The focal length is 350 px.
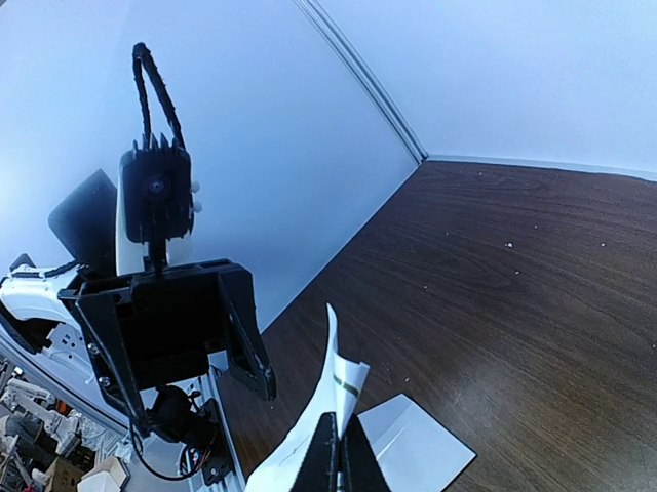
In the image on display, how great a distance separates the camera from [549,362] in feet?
1.002

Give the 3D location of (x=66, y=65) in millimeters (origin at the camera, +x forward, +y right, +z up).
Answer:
(473, -518, 347)

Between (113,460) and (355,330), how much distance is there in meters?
0.757

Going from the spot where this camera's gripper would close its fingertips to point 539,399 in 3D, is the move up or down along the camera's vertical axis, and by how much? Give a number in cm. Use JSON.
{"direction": "down", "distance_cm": 10.3}

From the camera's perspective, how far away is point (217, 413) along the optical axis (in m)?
0.595

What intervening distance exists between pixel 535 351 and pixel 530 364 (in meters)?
0.017

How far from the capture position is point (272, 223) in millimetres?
729

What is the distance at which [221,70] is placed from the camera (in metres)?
0.617

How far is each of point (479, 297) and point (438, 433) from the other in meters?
0.187

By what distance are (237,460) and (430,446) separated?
33.0 cm

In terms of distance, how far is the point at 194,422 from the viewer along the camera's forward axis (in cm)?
51.6

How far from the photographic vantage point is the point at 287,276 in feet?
2.510

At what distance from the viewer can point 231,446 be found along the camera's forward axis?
1.679 feet

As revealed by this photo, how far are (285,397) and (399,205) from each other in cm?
44.6

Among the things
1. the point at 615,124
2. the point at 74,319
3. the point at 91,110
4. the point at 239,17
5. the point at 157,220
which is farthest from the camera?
the point at 239,17

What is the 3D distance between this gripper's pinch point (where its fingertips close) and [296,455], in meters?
0.034

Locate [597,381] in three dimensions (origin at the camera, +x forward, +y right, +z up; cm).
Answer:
(25.3, 25.8, -13.5)

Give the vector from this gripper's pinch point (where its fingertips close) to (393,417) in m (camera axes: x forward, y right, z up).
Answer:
(0.291, 0.071, -0.156)

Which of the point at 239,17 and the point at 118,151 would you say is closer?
the point at 118,151

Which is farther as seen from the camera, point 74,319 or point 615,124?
point 615,124

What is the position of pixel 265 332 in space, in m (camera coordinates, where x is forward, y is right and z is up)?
(0.708, -0.143, -0.186)

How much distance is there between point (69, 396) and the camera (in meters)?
0.586

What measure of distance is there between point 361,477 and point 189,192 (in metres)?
0.153

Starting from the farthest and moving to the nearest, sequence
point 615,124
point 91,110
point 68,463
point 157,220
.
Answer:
1. point 68,463
2. point 91,110
3. point 615,124
4. point 157,220

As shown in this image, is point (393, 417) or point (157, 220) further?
point (393, 417)

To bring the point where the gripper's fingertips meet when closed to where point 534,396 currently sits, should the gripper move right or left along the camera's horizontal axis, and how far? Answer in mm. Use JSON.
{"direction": "right", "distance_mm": 204}

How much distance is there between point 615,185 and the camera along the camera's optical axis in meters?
0.384
